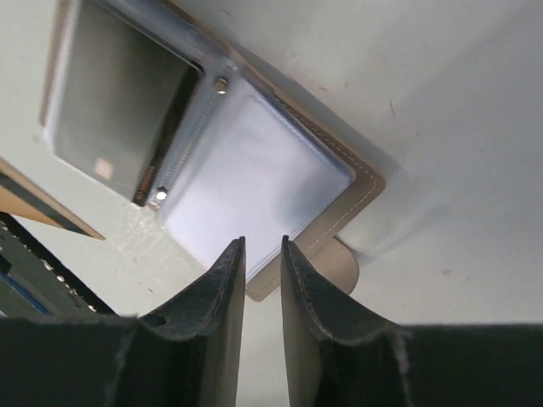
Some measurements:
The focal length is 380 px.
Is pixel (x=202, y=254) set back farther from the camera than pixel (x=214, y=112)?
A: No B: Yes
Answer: B
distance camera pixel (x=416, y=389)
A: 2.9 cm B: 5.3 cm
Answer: A
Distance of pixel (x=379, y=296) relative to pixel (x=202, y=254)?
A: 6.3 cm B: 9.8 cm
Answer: B
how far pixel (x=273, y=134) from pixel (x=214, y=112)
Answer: 2.7 cm
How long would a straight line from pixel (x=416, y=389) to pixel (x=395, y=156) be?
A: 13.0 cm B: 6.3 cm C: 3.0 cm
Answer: A
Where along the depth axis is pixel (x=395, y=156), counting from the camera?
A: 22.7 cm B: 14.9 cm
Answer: B
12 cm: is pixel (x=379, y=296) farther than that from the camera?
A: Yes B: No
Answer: A
